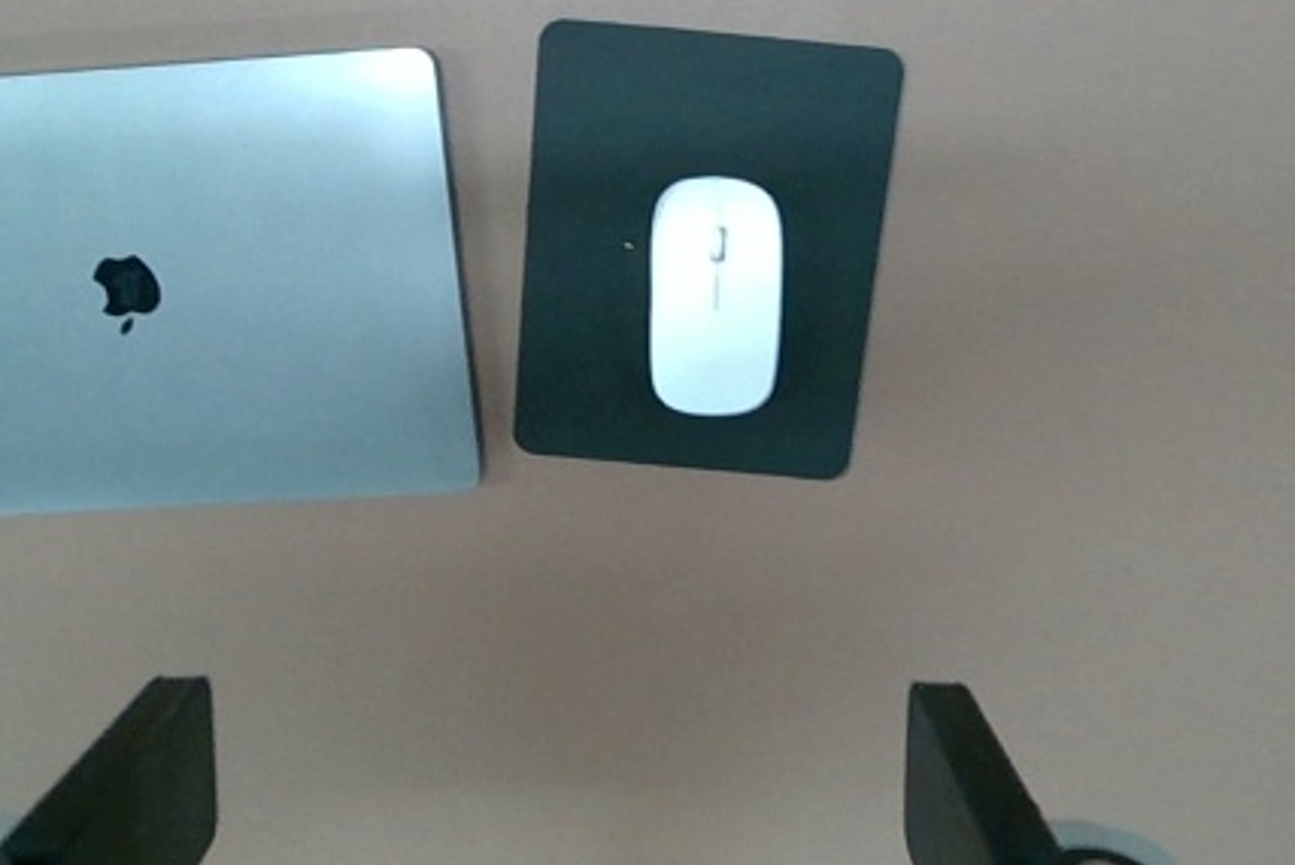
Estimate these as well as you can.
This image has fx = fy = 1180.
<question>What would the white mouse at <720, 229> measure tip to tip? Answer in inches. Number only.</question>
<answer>4.3</answer>
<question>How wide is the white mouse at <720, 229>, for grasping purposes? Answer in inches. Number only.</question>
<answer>2.2</answer>
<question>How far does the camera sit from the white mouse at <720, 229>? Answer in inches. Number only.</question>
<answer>20.5</answer>
